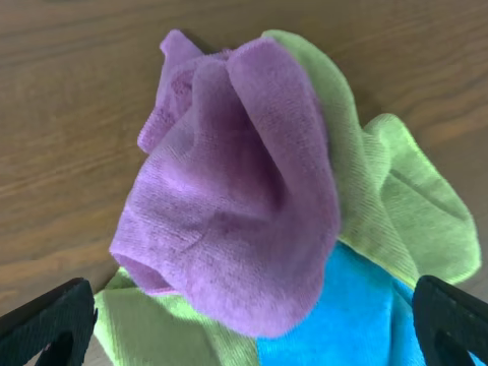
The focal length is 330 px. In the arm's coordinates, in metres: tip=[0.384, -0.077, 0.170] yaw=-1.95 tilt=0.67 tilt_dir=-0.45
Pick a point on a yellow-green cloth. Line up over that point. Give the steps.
Yellow-green cloth: pixel (153, 333)
Going straight down, the gripper lands at: (239, 285)
Error right in the image ≈ -0.059 m
Error up in the image ≈ -0.039 m
Image right, in the arm's axes = (cos(yaw), sin(yaw)) = (cos(-1.95), sin(-1.95)) = (-0.370, -0.929)
Image up, in the arm's axes = (-sin(yaw), cos(yaw)) = (0.929, -0.370)
Move = error right * image right + error up * image up = -0.059 * (-0.370, -0.929) + (-0.039) * (0.929, -0.370) = (-0.014, 0.069) m
Goal = tip + move = (0.384, -0.077) + (-0.014, 0.069) = (0.370, -0.008) m
Distance to move = sqrt((-0.014)^2 + 0.069^2) = 0.070 m
Lined up before moving (within 0.02 m)? 0.070 >= 0.02, so no
